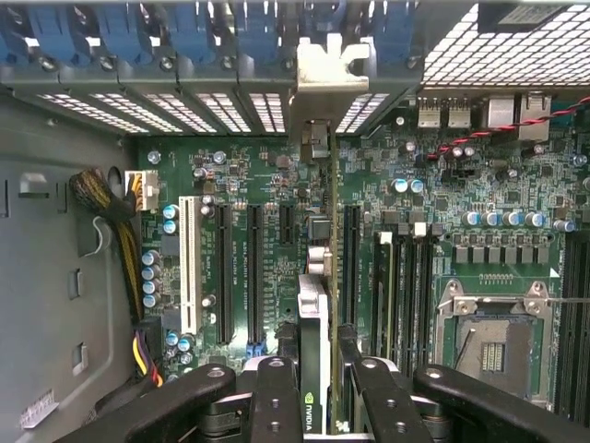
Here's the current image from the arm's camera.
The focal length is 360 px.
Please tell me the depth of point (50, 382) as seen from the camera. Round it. 16 centimeters, roughly.
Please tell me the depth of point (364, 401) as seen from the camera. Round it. 9 centimeters, roughly.
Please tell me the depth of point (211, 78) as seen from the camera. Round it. 12 centimeters, roughly.
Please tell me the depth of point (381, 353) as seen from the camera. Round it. 24 centimeters, roughly.
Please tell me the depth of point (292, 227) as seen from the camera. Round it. 23 centimeters, roughly.
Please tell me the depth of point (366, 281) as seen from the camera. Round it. 24 centimeters, roughly.
